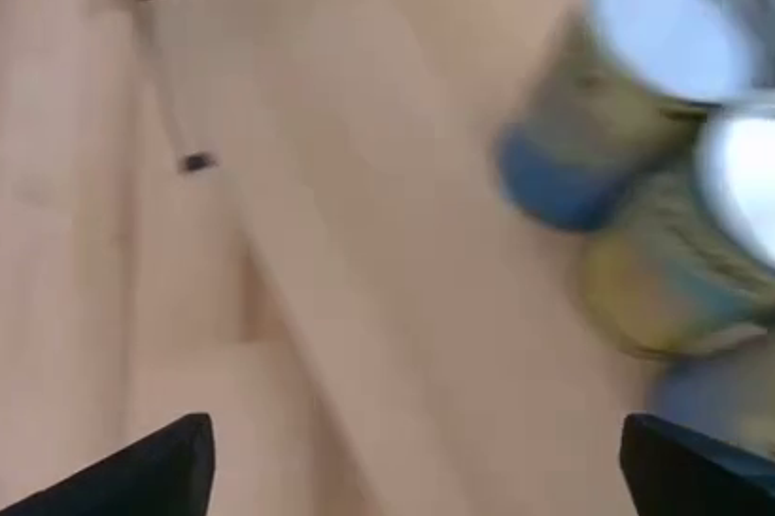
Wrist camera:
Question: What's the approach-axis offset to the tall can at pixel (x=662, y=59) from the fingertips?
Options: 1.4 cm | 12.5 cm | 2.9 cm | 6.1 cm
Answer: 12.5 cm

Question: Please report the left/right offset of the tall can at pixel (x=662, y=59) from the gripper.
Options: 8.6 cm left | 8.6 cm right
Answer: 8.6 cm right

